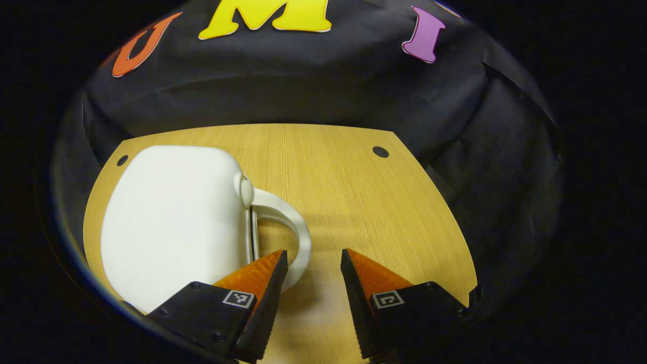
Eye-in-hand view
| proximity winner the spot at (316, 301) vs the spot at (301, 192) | spot at (316, 301) |
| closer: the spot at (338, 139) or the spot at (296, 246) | spot at (296, 246) |
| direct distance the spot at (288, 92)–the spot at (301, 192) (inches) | 12.0 |
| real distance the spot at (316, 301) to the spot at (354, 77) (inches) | 22.6 |
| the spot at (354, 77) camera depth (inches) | 14.9 |
